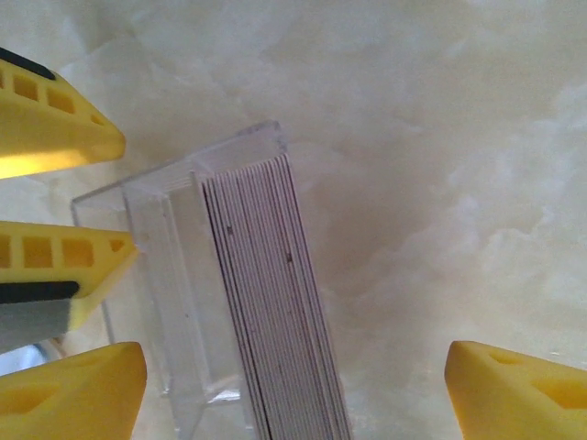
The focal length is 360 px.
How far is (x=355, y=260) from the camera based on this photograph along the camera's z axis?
15.6 centimetres

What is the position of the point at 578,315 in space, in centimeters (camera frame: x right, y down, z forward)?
(10.6, 3.4, 13.2)

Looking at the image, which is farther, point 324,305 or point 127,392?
point 324,305

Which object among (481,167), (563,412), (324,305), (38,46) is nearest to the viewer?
(563,412)

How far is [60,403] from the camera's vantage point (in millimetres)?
63

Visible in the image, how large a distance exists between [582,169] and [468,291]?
6.0 centimetres

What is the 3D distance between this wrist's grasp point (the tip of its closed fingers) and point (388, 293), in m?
0.072

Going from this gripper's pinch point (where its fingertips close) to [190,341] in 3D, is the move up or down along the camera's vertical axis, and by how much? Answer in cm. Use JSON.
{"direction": "down", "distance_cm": 2.5}

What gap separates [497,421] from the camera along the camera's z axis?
7.2cm

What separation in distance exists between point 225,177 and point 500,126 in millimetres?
111

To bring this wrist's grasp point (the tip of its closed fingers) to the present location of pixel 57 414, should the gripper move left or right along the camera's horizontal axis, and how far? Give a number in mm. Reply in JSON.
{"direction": "left", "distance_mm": 41}

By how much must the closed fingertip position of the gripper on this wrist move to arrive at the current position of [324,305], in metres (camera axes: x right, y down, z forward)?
(0.013, 0.001, 0.069)

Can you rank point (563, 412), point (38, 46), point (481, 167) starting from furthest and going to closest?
point (38, 46) > point (481, 167) > point (563, 412)

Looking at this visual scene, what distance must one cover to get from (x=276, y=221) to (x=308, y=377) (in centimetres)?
3.6

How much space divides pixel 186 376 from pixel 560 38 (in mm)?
219

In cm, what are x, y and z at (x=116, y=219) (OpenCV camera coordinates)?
(-9.6, -0.2, 19.4)

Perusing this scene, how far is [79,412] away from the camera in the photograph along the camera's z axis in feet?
0.219

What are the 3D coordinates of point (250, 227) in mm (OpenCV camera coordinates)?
(-10, 1, 84)

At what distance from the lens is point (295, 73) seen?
6.25 inches

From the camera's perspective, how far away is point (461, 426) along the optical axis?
87 mm

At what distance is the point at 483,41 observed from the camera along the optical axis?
13.6cm

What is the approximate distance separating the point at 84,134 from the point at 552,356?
8.10 inches

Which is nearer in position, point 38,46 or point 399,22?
point 399,22

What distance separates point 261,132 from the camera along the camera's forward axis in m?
0.165

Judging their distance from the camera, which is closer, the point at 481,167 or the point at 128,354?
the point at 128,354

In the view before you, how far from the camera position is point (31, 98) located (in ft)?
0.451

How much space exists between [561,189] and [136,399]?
15.5cm
